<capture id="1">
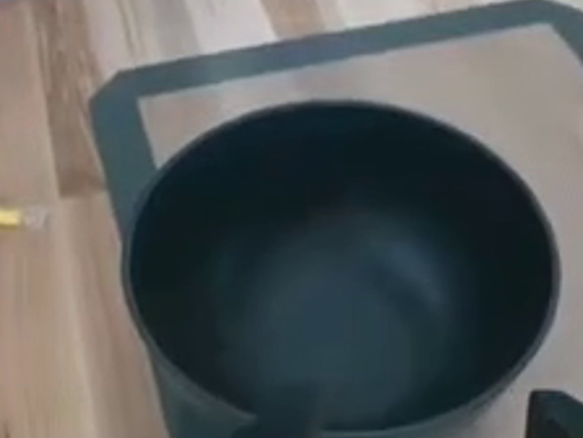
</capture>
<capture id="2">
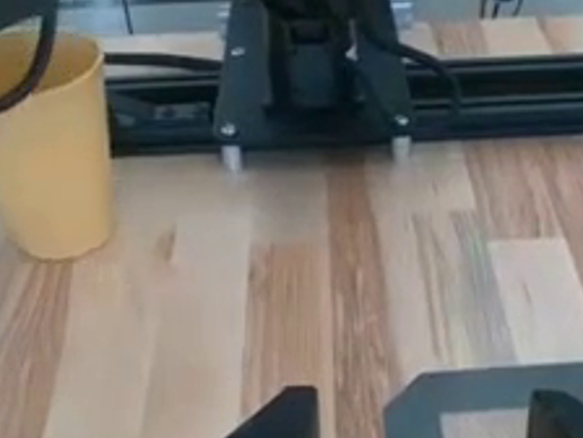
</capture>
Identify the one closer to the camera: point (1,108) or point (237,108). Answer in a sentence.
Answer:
Point (1,108) is closer to the camera.
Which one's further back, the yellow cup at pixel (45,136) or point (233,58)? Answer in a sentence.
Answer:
I think point (233,58).
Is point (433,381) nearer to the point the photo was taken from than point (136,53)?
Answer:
yes
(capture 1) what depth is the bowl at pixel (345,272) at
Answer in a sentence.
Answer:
I'd say 34.8 cm.
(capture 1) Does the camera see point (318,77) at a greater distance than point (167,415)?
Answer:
yes
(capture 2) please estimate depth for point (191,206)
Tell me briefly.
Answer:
Maybe 50.9 cm.
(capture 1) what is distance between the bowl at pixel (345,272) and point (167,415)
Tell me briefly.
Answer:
Just about 9.1 cm.
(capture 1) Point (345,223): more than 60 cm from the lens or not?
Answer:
no
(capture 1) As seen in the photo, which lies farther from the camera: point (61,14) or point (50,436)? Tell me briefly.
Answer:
Looks like point (61,14).
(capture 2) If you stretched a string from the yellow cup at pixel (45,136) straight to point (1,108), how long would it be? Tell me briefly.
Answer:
Just about 3.4 cm.
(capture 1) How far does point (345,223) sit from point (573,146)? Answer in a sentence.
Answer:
They're about 15.0 cm apart.
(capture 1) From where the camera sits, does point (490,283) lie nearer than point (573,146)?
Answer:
yes
